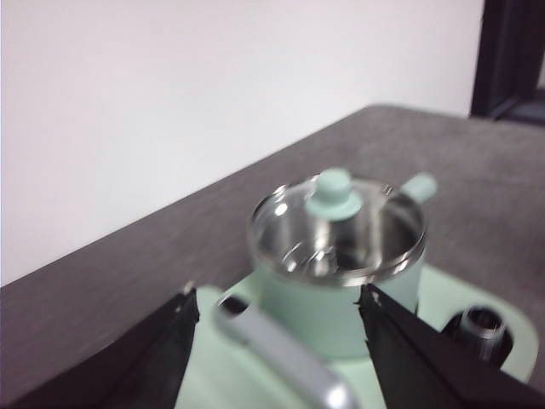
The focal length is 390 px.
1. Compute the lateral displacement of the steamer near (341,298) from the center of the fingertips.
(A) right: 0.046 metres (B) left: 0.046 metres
(A) right: 0.046 metres
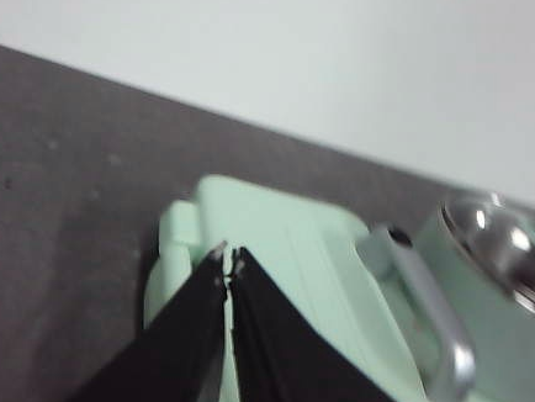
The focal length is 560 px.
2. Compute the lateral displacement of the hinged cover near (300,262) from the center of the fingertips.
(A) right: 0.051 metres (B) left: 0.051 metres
(A) right: 0.051 metres
